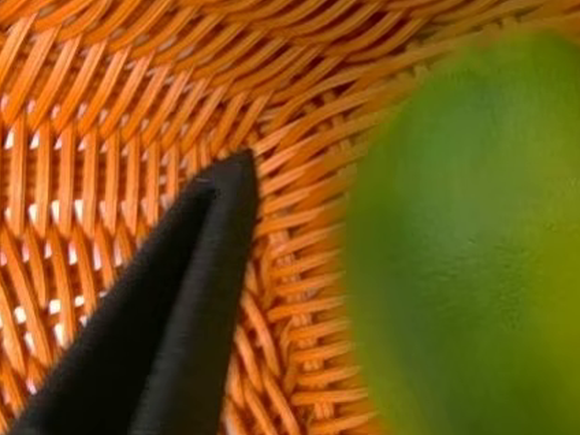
the spot at <547, 230> distance from the spot at <70, 238> (cm): 11.6
viewer distance to the spot at <70, 238> (cm): 20.6
the spot at <123, 231>/the spot at <547, 230> closer to camera: spot at <547, 230>
the spot at <122, 255> range from camera (cm): 21.3
the spot at <391, 85> ↔ the spot at <123, 231> distance (cm): 7.1
